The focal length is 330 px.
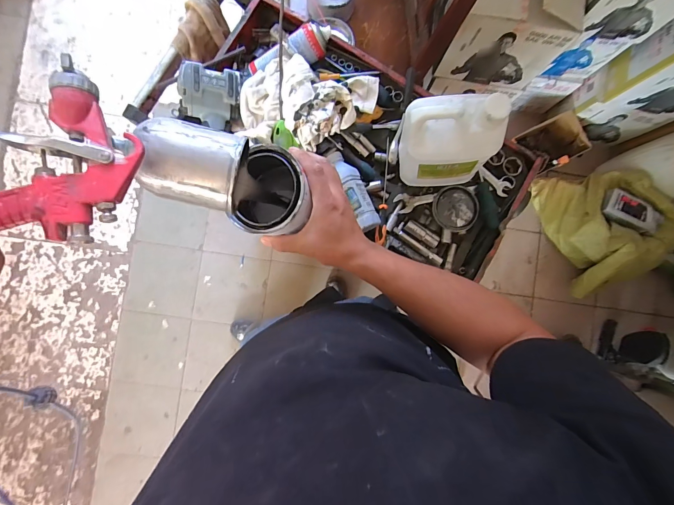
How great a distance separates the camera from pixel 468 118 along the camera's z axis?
0.502 metres

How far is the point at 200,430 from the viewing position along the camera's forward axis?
0.927 feet

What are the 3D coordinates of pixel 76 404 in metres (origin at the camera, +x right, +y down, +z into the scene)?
(-1.098, 0.645, 1.425)

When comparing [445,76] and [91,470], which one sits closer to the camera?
[445,76]

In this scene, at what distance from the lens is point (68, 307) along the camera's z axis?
4.780 ft

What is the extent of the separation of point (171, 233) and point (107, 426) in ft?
2.864

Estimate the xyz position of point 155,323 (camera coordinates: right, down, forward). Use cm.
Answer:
(-78.4, 31.0, 145.6)

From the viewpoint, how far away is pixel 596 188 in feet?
4.175

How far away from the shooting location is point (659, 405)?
0.889 m

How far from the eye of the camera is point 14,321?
144.6 cm

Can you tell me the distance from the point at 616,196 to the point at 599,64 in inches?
19.17

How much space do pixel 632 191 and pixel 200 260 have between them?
1.782 m

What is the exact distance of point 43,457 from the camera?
56.05 inches

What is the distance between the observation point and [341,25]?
1.019 metres

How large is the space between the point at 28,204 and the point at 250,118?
0.476 m

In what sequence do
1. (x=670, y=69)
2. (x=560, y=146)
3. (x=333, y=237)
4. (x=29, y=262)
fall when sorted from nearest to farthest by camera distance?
(x=333, y=237) → (x=670, y=69) → (x=560, y=146) → (x=29, y=262)

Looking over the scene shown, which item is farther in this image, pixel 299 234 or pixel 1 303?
pixel 1 303

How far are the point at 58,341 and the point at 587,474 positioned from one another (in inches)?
73.01

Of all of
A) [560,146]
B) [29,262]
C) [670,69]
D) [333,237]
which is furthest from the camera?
[29,262]

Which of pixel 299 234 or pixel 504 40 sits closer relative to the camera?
pixel 299 234

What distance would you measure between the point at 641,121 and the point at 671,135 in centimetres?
11.5

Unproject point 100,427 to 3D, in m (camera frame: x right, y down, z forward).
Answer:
(-1.017, 0.759, 1.449)

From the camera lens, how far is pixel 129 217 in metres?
1.480
